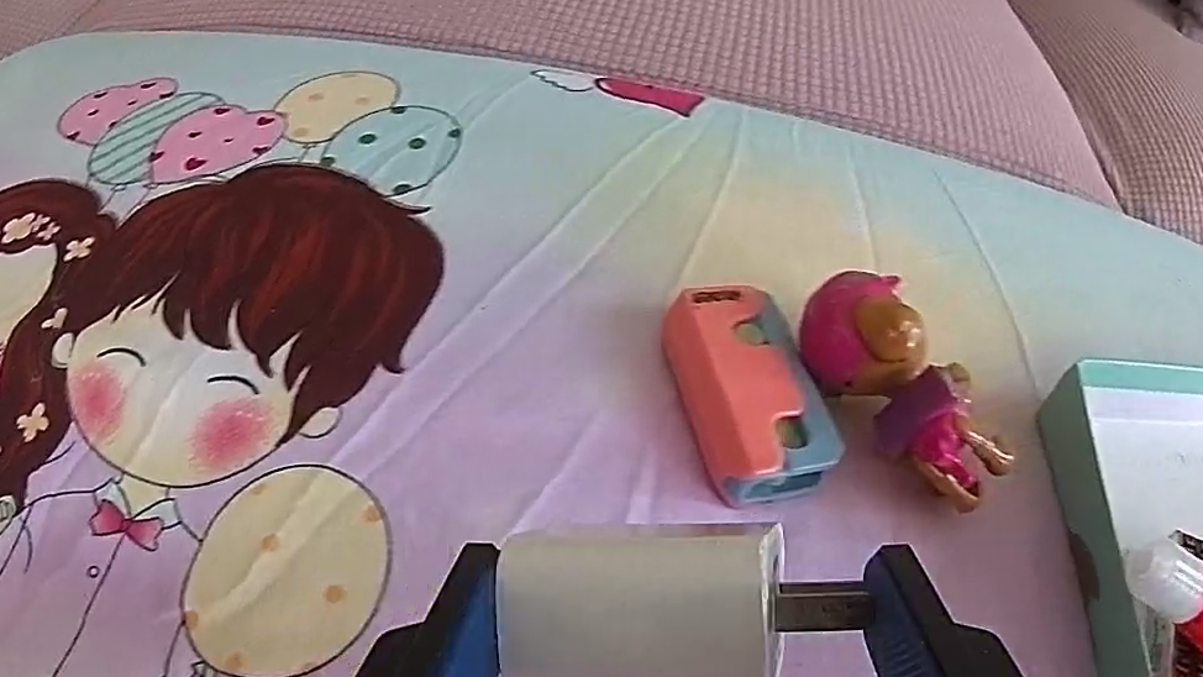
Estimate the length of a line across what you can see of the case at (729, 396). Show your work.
Actual size ≈ 3.9 cm
Endpoints: (684, 413), (806, 369)
Size in the image = √((806 − 684)² + (413 − 369)²) = 130 px
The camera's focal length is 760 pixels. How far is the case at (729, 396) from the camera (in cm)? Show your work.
Depth = focal length × actual size ÷ size in the image = 760 × 3.9 ÷ 130 = 22.8 cm
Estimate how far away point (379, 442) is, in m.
0.207
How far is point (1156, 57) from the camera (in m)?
0.543
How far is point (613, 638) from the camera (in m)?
0.112
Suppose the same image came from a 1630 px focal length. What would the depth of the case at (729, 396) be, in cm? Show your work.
Depth = focal length × actual size ÷ size in the image = 1630 × 3.9 ÷ 130 = 48.9 cm
